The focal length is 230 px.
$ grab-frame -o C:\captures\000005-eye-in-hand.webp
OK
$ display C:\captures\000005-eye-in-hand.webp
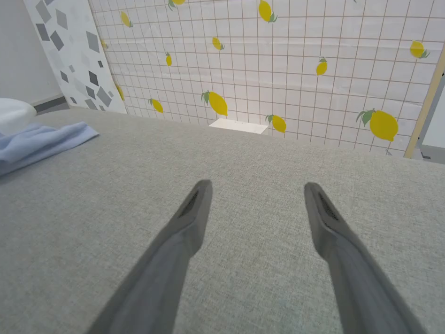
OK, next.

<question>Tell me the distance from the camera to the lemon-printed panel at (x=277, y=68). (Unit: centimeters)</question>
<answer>70.6</answer>
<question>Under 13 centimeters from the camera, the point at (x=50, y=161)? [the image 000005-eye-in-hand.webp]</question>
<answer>no</answer>
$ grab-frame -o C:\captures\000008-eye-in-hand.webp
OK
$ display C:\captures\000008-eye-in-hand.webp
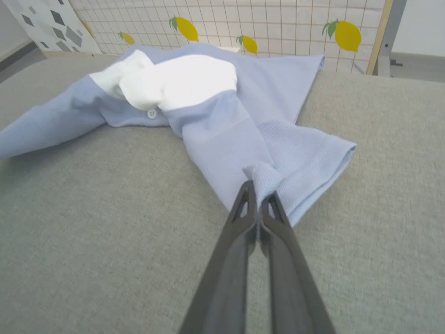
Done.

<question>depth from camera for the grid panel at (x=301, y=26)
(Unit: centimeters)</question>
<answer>68.7</answer>
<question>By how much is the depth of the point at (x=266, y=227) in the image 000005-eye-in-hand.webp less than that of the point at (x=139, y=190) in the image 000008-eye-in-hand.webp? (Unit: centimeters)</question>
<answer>6.9</answer>
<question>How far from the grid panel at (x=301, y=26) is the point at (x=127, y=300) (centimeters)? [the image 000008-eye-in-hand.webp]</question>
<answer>80.6</answer>
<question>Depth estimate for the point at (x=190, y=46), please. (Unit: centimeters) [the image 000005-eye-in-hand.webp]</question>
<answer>82.8</answer>
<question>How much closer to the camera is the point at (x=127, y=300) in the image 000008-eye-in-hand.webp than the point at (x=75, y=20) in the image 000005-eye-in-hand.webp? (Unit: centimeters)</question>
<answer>87.9</answer>
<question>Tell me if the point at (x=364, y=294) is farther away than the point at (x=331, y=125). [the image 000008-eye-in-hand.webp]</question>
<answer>no</answer>
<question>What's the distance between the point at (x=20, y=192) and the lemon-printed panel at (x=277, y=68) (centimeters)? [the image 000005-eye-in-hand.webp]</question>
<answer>68.1</answer>
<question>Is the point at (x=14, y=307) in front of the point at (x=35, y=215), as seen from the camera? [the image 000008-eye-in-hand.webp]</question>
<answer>yes</answer>
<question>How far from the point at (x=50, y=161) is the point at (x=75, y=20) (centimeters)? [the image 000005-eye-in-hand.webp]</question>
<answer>109.2</answer>
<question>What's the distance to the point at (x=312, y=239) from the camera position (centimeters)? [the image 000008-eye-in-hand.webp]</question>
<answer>16.8</answer>
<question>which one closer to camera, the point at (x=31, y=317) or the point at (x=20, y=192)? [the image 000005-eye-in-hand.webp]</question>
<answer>point at (x=31, y=317)</answer>
